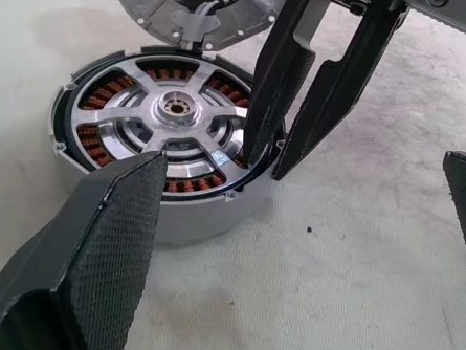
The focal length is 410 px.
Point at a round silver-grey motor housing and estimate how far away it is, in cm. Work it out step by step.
Pixel: (172, 101)
Endpoints: (76, 72), (264, 198)
Size in the image = √((264 - 76)² + (198 - 72)²) = 226 px
True size ≈ 10.2 cm
Distance from the camera = focal length × true size / size in the image = 410 × 10.2 / 226 = 18.5 cm
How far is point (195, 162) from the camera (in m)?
0.17
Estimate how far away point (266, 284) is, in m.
0.18
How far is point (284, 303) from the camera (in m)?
0.18
